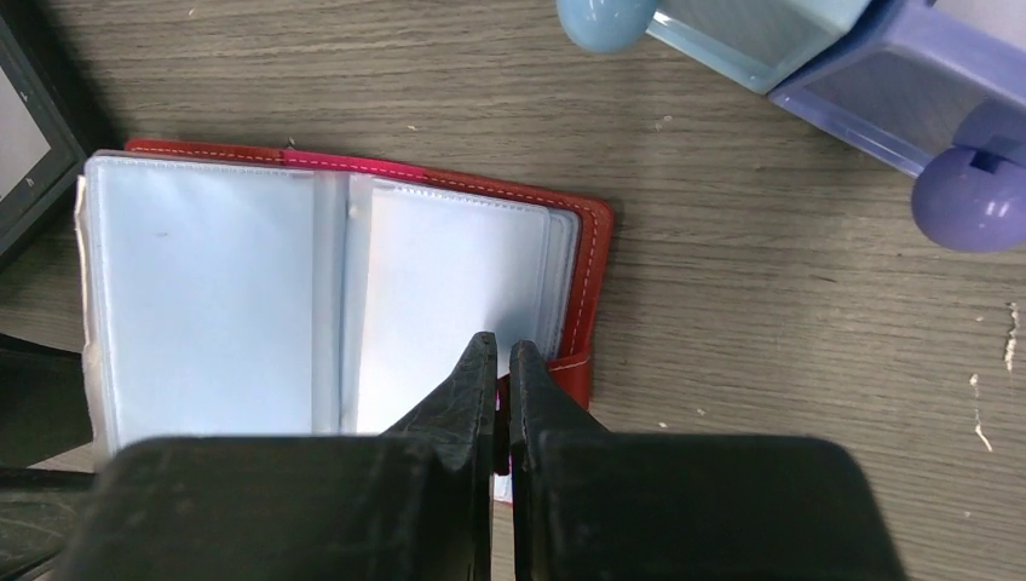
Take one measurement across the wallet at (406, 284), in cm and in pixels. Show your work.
Real span ~ 13.9 cm
Edge pixels: (84, 302), (601, 274)
Span in pixels = sqrt((601 - 84)**2 + (302 - 274)**2) = 518 px
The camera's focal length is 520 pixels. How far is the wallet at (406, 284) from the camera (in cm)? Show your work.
Depth = focal length * real span / span in pixels = 520 * 13.9 / 518 = 14.0 cm
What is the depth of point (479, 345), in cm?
13.4
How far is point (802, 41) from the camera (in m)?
0.069
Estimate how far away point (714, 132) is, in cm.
13.2
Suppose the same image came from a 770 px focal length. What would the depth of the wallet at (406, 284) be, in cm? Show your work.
Depth = focal length * real span / span in pixels = 770 * 13.9 / 518 = 20.7 cm
